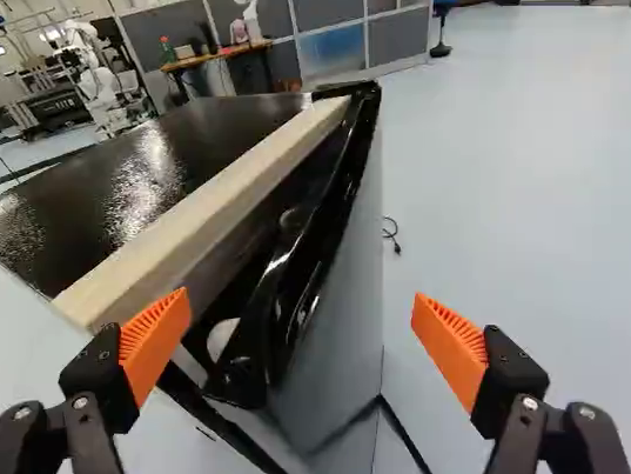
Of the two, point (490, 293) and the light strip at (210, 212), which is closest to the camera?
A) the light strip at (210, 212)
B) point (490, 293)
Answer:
A
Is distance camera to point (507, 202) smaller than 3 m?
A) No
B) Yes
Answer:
B
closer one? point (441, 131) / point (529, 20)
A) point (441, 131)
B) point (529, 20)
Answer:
A
